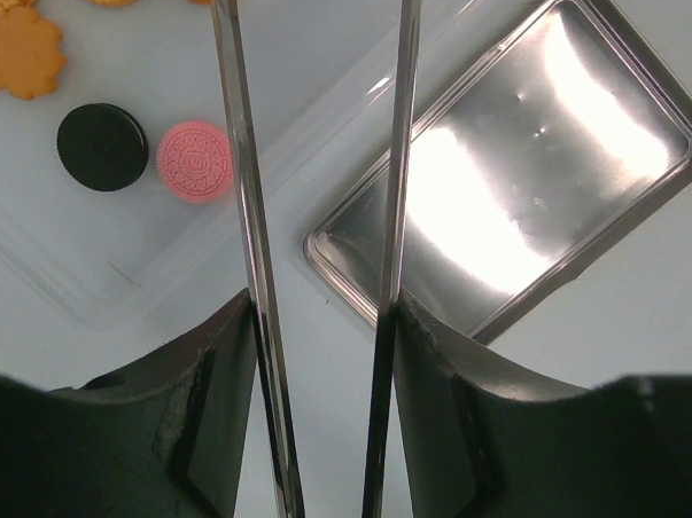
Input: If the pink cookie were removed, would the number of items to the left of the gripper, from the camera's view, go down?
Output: yes
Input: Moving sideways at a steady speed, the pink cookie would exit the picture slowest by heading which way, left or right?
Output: right
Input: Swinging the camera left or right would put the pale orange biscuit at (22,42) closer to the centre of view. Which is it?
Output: left
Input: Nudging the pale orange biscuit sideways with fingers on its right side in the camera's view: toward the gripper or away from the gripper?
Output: away from the gripper
